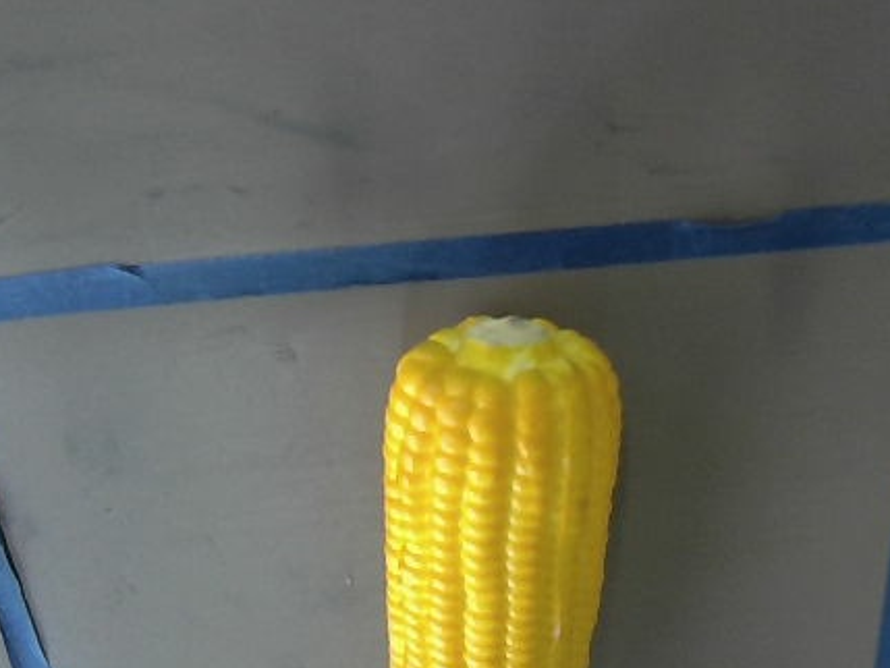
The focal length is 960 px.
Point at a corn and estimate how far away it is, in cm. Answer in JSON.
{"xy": [505, 411], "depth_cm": 19.6}
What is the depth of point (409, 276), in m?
0.223
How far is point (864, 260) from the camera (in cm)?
22.6
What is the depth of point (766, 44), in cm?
20.4
